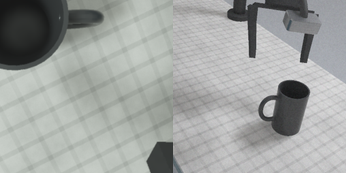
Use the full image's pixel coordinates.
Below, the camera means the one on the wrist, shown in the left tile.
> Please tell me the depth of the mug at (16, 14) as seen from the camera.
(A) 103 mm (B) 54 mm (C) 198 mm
(C)
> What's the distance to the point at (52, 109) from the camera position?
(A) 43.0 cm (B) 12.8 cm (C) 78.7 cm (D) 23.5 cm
(D)
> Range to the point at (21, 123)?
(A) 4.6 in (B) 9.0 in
(B)
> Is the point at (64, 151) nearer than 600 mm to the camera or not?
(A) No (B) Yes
(B)
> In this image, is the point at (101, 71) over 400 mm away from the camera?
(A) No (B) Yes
(A)
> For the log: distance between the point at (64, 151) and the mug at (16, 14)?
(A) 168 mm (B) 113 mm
(A)
